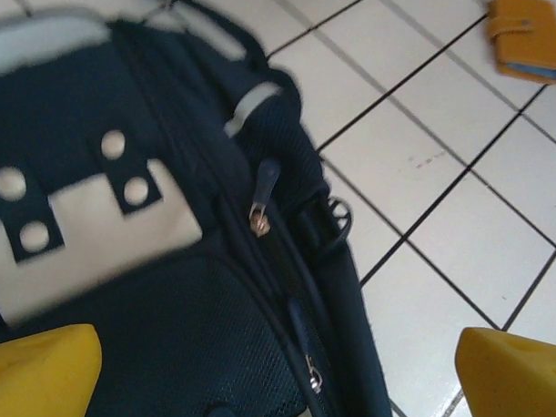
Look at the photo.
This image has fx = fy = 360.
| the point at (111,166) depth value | 208 millimeters |
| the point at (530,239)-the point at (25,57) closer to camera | the point at (25,57) |
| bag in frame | true |
